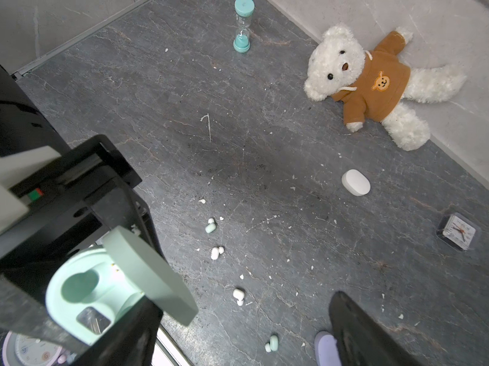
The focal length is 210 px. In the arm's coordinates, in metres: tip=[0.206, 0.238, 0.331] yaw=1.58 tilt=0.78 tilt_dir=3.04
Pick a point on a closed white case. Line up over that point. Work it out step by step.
Closed white case: at (355, 183)
Where the gripper would land: (228, 265)
Error right in the picture: about 0.272 m
Error up in the picture: about 0.154 m
Picture right, in the arm's axes = (cos(yaw), sin(yaw)) = (cos(1.58), sin(1.58)) = (-0.009, 1.000)
Picture up, in the arm's axes = (-sin(yaw), cos(yaw)) = (-1.000, -0.009)
Move = error right * picture right + error up * picture up = 0.272 * (-0.009, 1.000) + 0.154 * (-1.000, -0.009) = (-0.156, 0.271) m
Target = tip + move = (0.206, 0.238) + (-0.156, 0.271) = (0.050, 0.509) m
Distance to move = sqrt((-0.156)^2 + 0.271^2) = 0.313 m
Already lined up (within 0.02 m)? 0.313 >= 0.02, so no
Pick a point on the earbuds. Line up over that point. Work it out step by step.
Earbuds: at (210, 227)
Where the gripper would land: (228, 265)
Error right in the picture: about -0.036 m
Error up in the picture: about 0.065 m
Picture right, in the arm's axes = (cos(yaw), sin(yaw)) = (cos(1.58), sin(1.58)) = (-0.009, 1.000)
Picture up, in the arm's axes = (-sin(yaw), cos(yaw)) = (-1.000, -0.009)
Move = error right * picture right + error up * picture up = -0.036 * (-0.009, 1.000) + 0.065 * (-1.000, -0.009) = (-0.065, -0.037) m
Target = tip + move = (0.206, 0.238) + (-0.065, -0.037) = (0.141, 0.201) m
Distance to move = sqrt((-0.065)^2 + (-0.037)^2) = 0.075 m
Already lined up (within 0.02 m)? 0.075 >= 0.02, so no
